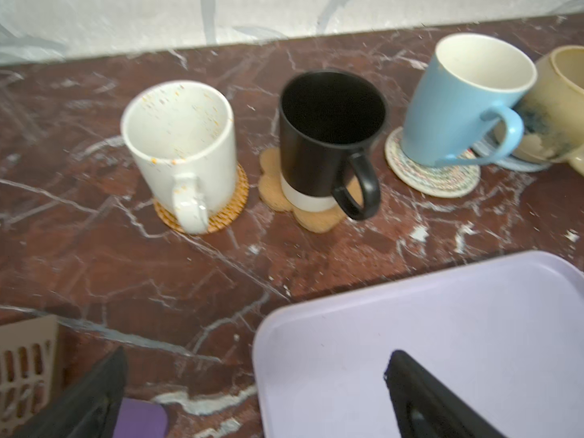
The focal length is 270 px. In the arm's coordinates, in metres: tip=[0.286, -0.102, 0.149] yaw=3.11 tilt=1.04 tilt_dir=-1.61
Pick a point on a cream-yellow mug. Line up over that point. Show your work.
Cream-yellow mug: at (573, 103)
Spot straight below the gripper: (254, 385)
Gap right in the image ≈ 0.300 m
Gap up in the image ≈ 0.204 m
Image right, in the arm's axes = (cos(yaw), sin(yaw)) = (cos(3.11), sin(3.11)) = (-1.000, 0.032)
Image up, in the arm's axes = (-sin(yaw), cos(yaw)) = (-0.032, -1.000)
Move = gap right × image right + gap up × image up = 0.300 × (-1.000, 0.032) + 0.204 × (-0.032, -1.000) = (-0.307, -0.194) m
Goal = tip + move = (0.286, -0.102) + (-0.307, -0.194) = (-0.021, -0.296) m
Length of the move = √((-0.307)² + (-0.194)²) = 0.363 m
Lined up already (within 0.02 m)? 0.363 ≥ 0.02, so no
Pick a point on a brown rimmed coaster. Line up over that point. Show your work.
Brown rimmed coaster: at (229, 213)
Spot straight below the gripper: (254, 385)
Gap right in the image ≈ -0.025 m
Gap up in the image ≈ 0.148 m
Image right, in the arm's axes = (cos(yaw), sin(yaw)) = (cos(3.11), sin(3.11)) = (-1.000, 0.032)
Image up, in the arm's axes = (-sin(yaw), cos(yaw)) = (-0.032, -1.000)
Move = gap right × image right + gap up × image up = -0.025 × (-1.000, 0.032) + 0.148 × (-0.032, -1.000) = (0.020, -0.149) m
Goal = tip + move = (0.286, -0.102) + (0.020, -0.149) = (0.306, -0.251) m
Length of the move = √(0.020² + (-0.149)²) = 0.150 m
Lined up already (within 0.02 m)? 0.150 ≥ 0.02, so no
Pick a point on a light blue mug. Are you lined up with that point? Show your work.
Light blue mug: at (480, 75)
Spot straight below the gripper: (254, 385)
Gap right in the image ≈ 0.236 m
Gap up in the image ≈ 0.251 m
Image right, in the arm's axes = (cos(yaw), sin(yaw)) = (cos(3.11), sin(3.11)) = (-1.000, 0.032)
Image up, in the arm's axes = (-sin(yaw), cos(yaw)) = (-0.032, -1.000)
Move = gap right × image right + gap up × image up = 0.236 × (-1.000, 0.032) + 0.251 × (-0.032, -1.000) = (-0.244, -0.243) m
Goal = tip + move = (0.286, -0.102) + (-0.244, -0.243) = (0.042, -0.345) m
Length of the move = √((-0.244)² + (-0.243)²) = 0.344 m
Lined up (within 0.02 m)? 0.344 ≥ 0.02, so no
